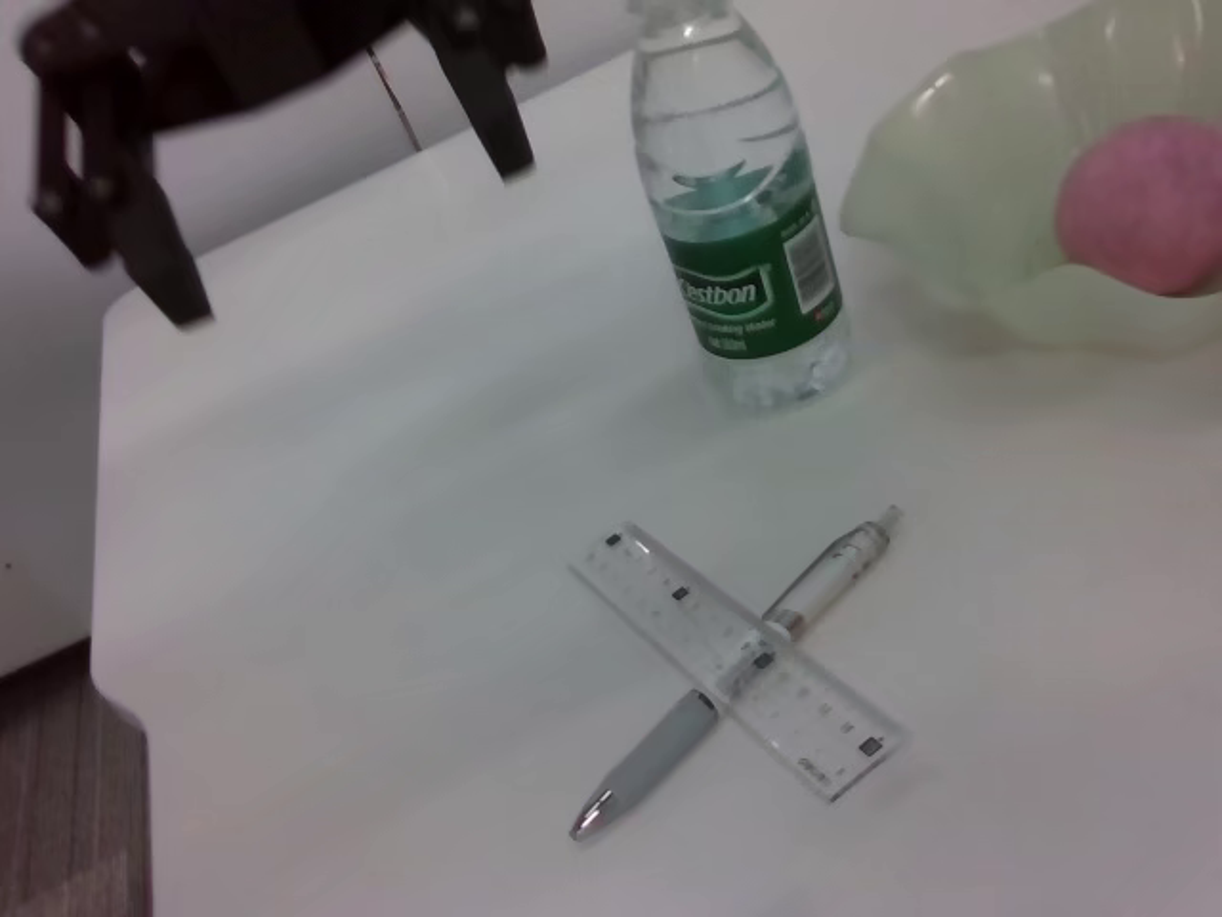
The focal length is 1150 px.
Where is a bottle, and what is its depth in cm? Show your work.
Pixel: (745, 251)
Edges: (653, 216), (812, 177)
Span in the image = √((812 − 653)² + (216 − 177)²) = 164 px
Real span ≈ 5.8 cm
Depth = focal length × real span / span in the image = 1150 × 5.8 / 164 = 40.7 cm
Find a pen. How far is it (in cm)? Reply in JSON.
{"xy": [841, 575], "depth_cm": 37.0}
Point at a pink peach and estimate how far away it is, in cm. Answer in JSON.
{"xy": [1144, 201], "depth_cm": 39.9}
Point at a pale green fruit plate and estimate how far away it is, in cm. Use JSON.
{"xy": [955, 191], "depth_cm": 49.3}
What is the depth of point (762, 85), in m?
0.39
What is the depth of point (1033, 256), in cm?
47.2
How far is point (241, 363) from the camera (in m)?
0.64
